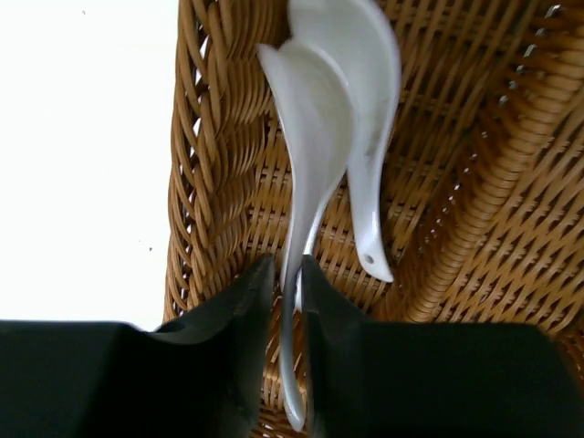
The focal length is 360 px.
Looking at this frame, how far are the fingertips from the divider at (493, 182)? About 8.3 centimetres
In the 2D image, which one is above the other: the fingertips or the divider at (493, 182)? The divider at (493, 182)
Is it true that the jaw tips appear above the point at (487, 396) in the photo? Yes
